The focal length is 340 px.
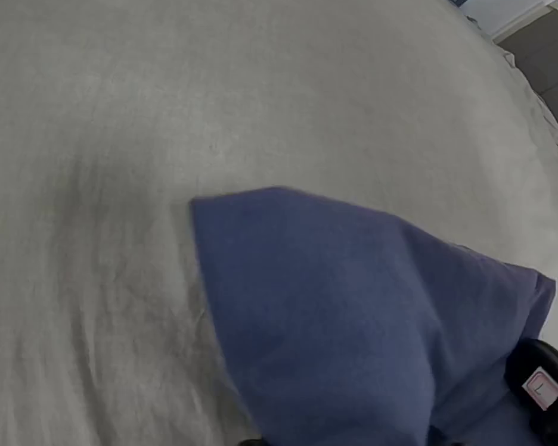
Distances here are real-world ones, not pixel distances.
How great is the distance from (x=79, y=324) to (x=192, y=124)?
3.52 inches

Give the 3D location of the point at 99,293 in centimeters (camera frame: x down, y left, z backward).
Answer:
(1.9, 5.7, -9.6)

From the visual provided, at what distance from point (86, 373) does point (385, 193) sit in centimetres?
17.3

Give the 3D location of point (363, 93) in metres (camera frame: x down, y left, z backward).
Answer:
(-0.094, -0.056, -0.227)

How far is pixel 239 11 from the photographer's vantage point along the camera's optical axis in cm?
19.2

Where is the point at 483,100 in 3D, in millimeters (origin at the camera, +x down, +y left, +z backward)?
(-196, -288, -423)

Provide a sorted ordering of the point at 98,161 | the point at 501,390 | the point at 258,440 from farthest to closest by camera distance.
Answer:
the point at 501,390 → the point at 98,161 → the point at 258,440

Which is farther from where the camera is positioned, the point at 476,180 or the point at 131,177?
the point at 476,180

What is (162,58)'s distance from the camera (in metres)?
0.147

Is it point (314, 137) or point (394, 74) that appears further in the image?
point (394, 74)

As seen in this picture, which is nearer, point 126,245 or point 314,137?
point 126,245

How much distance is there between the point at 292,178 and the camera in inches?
6.23

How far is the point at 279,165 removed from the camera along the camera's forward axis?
15.7 centimetres

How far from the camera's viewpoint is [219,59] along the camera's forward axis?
16.5 centimetres

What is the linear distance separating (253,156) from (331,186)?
44 millimetres

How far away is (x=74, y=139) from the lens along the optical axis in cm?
11.1

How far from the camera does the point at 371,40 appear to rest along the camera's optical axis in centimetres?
27.9

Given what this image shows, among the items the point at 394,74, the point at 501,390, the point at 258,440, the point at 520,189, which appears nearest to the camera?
the point at 258,440

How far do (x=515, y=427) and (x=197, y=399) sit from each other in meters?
0.180

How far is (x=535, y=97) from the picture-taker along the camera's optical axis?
2.467 feet

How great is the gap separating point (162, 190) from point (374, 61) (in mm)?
221

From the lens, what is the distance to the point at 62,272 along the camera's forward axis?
0.093 meters
